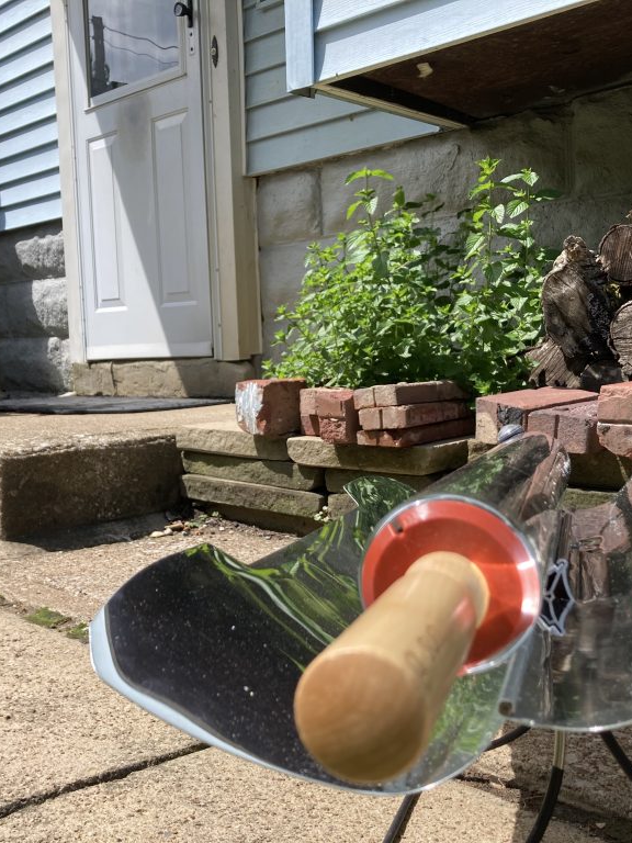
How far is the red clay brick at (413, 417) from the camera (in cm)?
232.9
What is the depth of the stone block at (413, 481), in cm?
258.4
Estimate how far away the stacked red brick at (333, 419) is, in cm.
244.8
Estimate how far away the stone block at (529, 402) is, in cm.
207.2
